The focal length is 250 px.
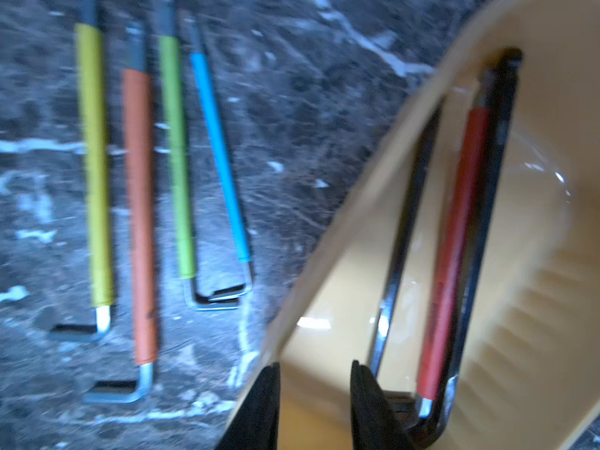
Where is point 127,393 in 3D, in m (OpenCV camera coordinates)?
(-0.117, 0.107, 0.176)

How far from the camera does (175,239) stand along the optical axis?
157 mm

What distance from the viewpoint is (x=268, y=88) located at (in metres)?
0.143

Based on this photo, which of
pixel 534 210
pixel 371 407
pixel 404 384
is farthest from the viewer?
pixel 404 384

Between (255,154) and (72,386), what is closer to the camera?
(255,154)

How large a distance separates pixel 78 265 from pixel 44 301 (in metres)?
0.032

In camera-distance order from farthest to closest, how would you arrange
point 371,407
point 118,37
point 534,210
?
point 534,210 → point 118,37 → point 371,407

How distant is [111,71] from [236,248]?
108 mm

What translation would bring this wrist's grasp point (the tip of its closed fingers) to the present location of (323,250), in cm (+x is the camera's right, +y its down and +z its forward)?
(1.0, -3.7, 6.7)

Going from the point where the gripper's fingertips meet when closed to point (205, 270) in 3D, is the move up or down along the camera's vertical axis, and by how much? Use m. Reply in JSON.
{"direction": "up", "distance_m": 0.025}

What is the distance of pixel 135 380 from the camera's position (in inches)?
6.89

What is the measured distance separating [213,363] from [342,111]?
0.174 metres

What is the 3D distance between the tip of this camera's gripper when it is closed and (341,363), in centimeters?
9.3

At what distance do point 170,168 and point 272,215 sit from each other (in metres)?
0.062

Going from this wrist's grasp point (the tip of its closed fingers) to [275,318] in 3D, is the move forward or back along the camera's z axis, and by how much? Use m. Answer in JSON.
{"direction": "forward", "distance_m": 0.076}

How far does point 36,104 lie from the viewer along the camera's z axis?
140 millimetres

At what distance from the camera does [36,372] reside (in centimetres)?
17.1

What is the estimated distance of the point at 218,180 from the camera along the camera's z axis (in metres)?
0.151

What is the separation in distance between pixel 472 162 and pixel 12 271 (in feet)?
0.904

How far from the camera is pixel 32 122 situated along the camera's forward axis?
0.141 metres

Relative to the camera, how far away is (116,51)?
13.6 centimetres

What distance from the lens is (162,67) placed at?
138 millimetres

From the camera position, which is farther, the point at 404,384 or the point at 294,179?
the point at 404,384

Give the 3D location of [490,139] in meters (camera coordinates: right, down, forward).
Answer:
(0.105, -0.044, 0.134)

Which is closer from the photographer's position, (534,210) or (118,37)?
(118,37)

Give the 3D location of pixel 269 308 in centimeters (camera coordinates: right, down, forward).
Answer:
(-2.0, 5.2, 16.9)

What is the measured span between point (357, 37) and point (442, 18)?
0.049 m
